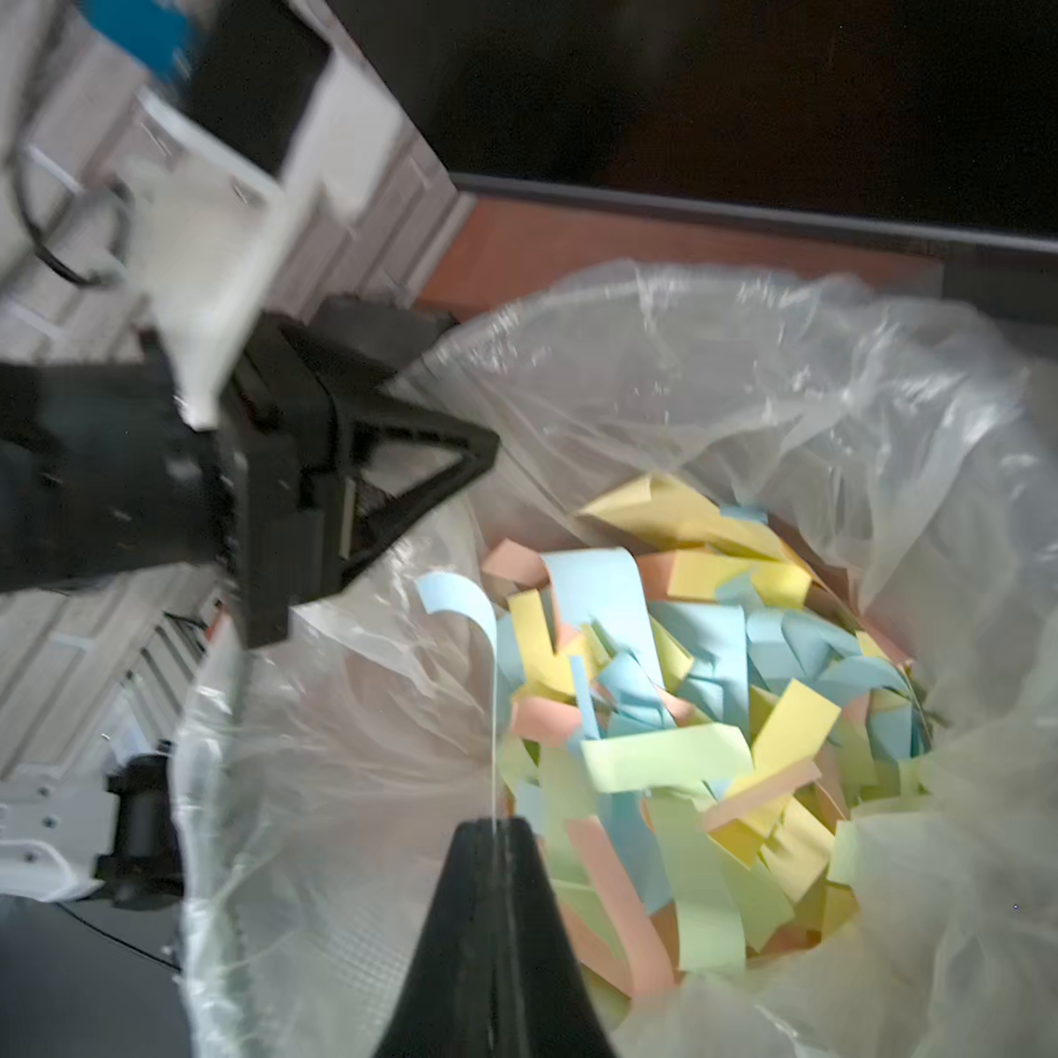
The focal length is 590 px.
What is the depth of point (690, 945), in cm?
19.0
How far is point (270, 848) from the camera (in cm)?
18.8
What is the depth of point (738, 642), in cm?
23.8
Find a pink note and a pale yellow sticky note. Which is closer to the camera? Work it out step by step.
Pink note: pixel (644, 949), depth ~ 20.6 cm
Pale yellow sticky note: pixel (686, 755), depth ~ 22.9 cm
Depths: 20.6 < 22.9
Closer: pink note
